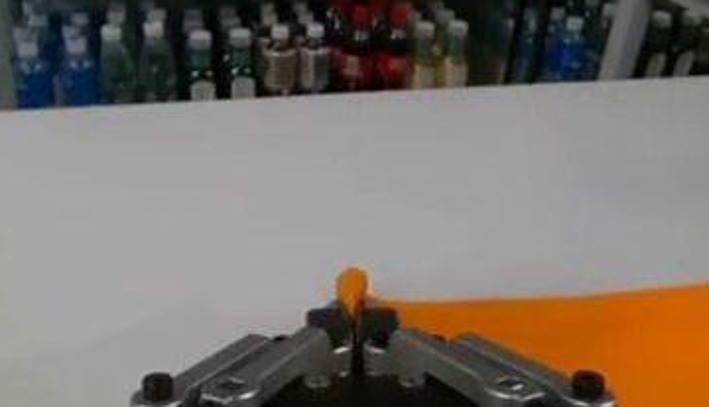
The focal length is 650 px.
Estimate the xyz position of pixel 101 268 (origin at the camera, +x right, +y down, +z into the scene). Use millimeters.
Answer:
(-119, 30, 301)

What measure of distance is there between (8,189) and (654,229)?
1.159ft

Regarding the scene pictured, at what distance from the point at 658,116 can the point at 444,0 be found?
96.0 cm

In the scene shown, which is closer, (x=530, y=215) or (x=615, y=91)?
(x=530, y=215)

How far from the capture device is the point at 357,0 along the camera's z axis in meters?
1.254

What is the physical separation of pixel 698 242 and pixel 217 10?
3.509ft

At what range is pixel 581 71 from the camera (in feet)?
4.614

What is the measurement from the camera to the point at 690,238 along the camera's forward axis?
0.361 metres

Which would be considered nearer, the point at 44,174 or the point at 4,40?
the point at 44,174

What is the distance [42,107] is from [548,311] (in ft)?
3.395

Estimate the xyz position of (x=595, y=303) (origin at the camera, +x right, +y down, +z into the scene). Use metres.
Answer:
(0.109, 0.045, 0.305)

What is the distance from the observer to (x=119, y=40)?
1.068 metres

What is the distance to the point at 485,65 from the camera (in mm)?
1297

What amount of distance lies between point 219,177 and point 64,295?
0.378 feet

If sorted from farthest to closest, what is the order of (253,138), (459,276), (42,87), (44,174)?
(42,87)
(253,138)
(44,174)
(459,276)

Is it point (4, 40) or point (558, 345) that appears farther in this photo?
point (4, 40)

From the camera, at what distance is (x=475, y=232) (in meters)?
0.349

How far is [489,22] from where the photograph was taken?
1.251 metres

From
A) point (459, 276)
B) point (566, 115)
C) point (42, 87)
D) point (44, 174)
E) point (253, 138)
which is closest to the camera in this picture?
point (459, 276)

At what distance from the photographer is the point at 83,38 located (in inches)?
42.44

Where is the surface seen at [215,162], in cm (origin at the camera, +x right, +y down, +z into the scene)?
(-8.3, -2.5, 38.1)

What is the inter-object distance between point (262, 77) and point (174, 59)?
16.5 centimetres

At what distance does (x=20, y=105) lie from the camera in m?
1.078
